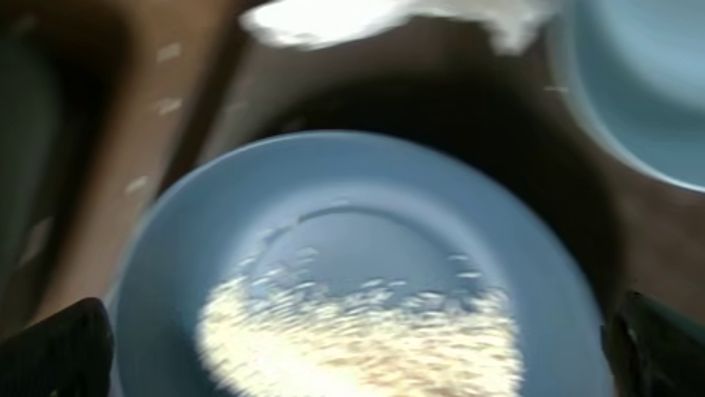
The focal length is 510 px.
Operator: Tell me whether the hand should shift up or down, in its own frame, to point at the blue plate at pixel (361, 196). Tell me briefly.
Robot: It's down in the gripper's frame.
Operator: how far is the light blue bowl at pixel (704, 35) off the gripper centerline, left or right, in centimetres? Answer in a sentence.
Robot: The left-right offset of the light blue bowl at pixel (704, 35) with respect to the end effector is 14.3cm to the right.
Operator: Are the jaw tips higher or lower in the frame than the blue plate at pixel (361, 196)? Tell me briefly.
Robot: In the frame, the jaw tips appear lower than the blue plate at pixel (361, 196).
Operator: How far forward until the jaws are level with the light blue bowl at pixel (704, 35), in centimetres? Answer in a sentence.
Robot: The approach depth from the fingertips to the light blue bowl at pixel (704, 35) is about 13.5cm.
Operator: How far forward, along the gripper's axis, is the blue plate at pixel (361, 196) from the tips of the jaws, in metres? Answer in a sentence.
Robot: The gripper's remaining advance to be level with the blue plate at pixel (361, 196) is 0.137m.
